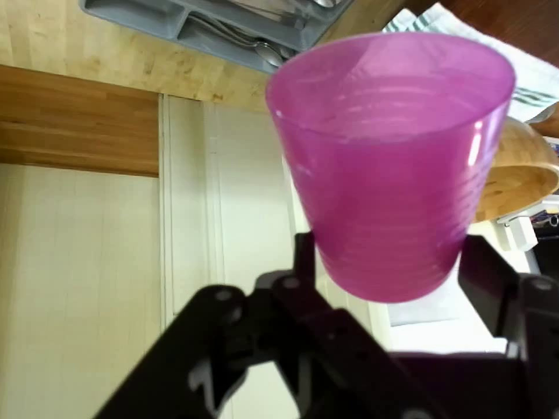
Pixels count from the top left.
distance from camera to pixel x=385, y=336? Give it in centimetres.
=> Around 86.9 cm.
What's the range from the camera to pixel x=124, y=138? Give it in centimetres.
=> It's roughly 263.6 cm from the lens.
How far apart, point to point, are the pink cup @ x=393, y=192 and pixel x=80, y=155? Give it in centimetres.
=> Roughly 293.7 cm.
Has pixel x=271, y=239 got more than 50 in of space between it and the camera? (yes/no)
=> yes
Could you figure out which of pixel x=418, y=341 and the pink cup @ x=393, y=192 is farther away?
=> That's pixel x=418, y=341.
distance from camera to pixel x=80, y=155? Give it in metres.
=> About 2.746 m from the camera.
